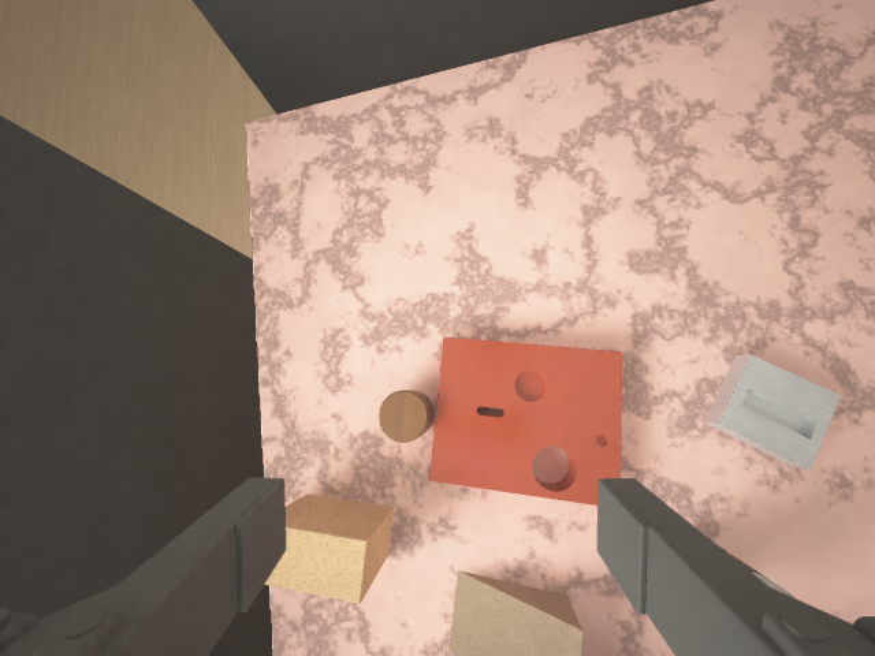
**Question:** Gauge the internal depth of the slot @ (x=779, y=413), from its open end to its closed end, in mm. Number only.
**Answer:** 7

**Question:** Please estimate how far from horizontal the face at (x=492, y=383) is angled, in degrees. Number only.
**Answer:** 0

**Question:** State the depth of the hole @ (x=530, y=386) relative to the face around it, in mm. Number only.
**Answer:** 6

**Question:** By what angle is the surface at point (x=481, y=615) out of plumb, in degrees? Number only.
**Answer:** 65

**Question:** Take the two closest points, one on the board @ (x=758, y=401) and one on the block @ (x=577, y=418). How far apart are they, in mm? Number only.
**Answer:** 79

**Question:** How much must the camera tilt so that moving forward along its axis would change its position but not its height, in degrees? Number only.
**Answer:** 77

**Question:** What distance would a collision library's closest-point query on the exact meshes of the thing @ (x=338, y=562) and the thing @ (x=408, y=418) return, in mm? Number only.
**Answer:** 66

